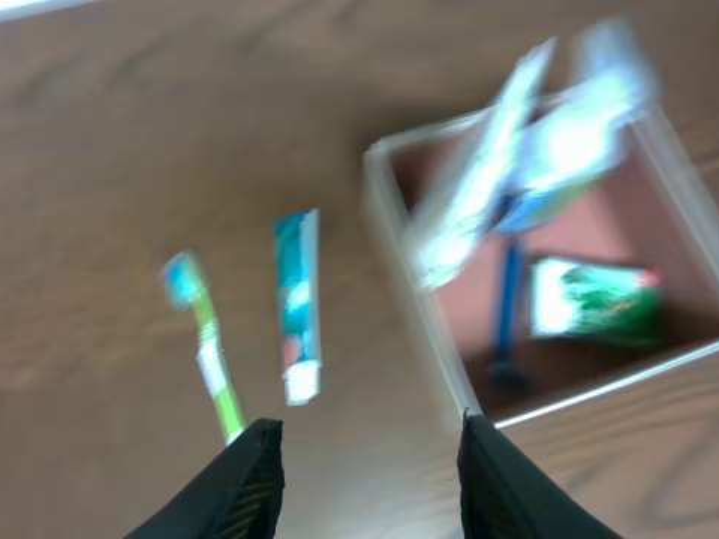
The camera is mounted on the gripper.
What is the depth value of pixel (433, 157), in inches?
14.4 in
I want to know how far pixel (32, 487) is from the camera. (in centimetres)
34.2 cm
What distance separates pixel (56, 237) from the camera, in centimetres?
39.5 cm
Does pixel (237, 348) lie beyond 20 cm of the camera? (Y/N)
Y
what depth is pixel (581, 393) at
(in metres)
0.302 m
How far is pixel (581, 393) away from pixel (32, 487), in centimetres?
38.1 cm
